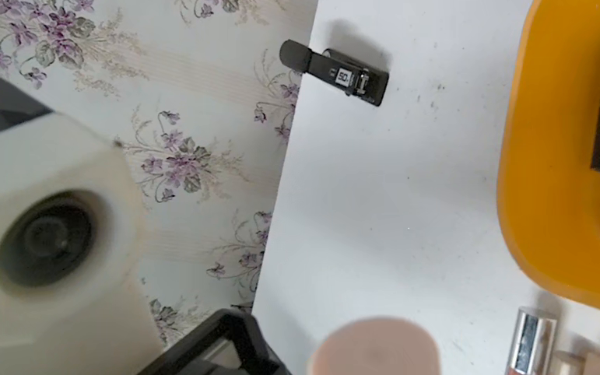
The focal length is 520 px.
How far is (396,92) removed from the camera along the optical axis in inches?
18.75

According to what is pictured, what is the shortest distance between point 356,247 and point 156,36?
375 millimetres

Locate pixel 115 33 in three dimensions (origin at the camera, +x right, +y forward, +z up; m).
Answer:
(-0.213, 0.671, 0.173)

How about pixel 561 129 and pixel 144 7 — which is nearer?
pixel 561 129

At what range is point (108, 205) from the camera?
118mm

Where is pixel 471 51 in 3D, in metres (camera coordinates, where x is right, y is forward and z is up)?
(0.136, 0.392, 0.099)

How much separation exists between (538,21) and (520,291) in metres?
0.156

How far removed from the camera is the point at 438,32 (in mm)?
432

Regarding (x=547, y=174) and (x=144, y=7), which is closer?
(x=547, y=174)

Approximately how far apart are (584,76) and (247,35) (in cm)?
52.8

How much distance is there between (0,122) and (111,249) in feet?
0.110

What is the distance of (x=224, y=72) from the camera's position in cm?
72.6

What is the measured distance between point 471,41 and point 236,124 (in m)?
0.411

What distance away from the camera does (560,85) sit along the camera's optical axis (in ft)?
0.873

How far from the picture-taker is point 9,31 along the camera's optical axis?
633mm

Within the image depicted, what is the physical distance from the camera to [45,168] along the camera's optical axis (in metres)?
0.108

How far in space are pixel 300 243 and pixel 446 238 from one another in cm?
24.8

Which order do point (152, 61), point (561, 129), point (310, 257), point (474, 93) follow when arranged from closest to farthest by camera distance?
point (561, 129) < point (474, 93) < point (310, 257) < point (152, 61)

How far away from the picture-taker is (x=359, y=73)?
0.487m

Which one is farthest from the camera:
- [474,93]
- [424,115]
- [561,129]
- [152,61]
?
[152,61]

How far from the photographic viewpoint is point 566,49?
26.3 centimetres

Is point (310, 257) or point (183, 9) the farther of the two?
point (183, 9)

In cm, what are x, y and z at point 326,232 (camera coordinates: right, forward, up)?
(3.3, 55.5, -4.4)
